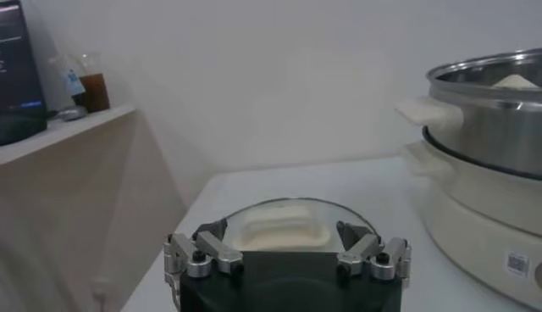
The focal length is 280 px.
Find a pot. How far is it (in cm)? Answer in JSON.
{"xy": [480, 118], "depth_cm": 25.0}
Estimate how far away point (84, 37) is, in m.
0.636
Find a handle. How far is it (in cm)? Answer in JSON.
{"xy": [426, 112], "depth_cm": 28.6}
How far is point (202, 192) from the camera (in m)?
0.616
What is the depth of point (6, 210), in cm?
85.7
